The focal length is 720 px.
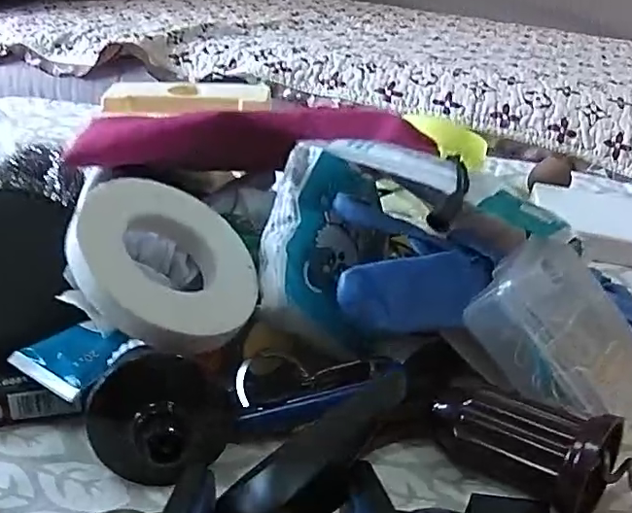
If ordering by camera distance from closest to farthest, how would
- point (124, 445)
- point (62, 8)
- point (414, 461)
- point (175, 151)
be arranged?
point (124, 445) < point (414, 461) < point (175, 151) < point (62, 8)

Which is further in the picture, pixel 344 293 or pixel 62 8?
pixel 62 8

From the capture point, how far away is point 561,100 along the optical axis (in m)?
0.651

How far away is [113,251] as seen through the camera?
0.565 feet

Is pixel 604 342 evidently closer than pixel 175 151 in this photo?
Yes

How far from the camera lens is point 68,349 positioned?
0.182 m

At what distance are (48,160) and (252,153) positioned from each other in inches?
3.11

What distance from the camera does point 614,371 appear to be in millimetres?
185

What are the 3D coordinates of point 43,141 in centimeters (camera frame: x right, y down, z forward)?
(-14.3, -6.3, 36.2)

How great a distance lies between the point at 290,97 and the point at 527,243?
51.6cm

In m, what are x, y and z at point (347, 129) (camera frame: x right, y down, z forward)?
(0.010, -0.041, 0.235)

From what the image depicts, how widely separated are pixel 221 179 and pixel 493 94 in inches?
18.99

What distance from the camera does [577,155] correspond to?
0.637 meters

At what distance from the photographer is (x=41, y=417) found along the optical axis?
179 mm

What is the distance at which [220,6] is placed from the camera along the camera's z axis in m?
1.020

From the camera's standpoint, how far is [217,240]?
0.195 metres

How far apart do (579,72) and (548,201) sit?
526 millimetres

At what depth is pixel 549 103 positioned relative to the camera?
650 mm

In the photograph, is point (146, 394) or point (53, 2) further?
point (53, 2)

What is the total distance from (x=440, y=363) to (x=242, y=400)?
0.174ft

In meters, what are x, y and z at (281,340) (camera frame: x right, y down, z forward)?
(-0.009, 0.022, 0.190)

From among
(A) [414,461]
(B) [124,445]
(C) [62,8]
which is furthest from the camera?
(C) [62,8]

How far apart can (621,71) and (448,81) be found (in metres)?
0.273
